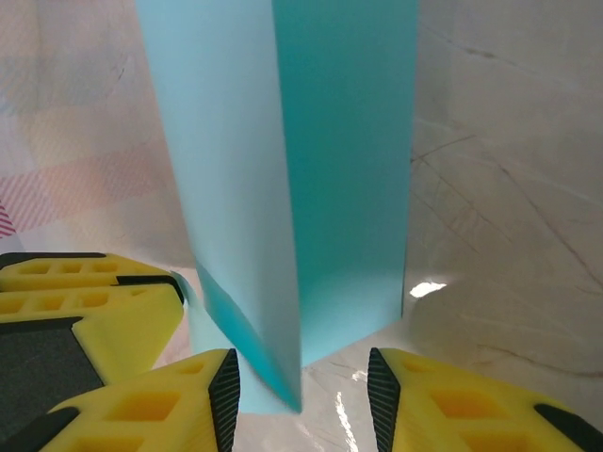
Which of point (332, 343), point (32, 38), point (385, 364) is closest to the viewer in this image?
point (385, 364)

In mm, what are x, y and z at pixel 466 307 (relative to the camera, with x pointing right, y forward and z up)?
(37, 81, -18)

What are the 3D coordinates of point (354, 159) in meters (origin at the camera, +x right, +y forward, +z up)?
(0.012, 0.078, 0.014)

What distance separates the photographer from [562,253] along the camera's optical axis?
0.064 m

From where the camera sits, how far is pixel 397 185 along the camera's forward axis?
80 millimetres

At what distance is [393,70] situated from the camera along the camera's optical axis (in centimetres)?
7.0

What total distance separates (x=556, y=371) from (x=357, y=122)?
0.209 feet

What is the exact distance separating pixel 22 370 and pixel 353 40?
0.404ft

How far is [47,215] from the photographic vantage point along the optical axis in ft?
1.139

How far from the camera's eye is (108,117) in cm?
17.2

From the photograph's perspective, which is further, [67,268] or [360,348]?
[67,268]

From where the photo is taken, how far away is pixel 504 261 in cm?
7.2

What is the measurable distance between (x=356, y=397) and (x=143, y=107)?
5.23 inches

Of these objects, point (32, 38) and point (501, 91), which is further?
point (32, 38)

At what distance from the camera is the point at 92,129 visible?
0.190m

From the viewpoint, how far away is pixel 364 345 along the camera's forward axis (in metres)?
0.109

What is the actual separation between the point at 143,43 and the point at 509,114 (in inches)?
4.75

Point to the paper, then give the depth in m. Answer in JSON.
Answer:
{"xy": [349, 141], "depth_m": 0.077}
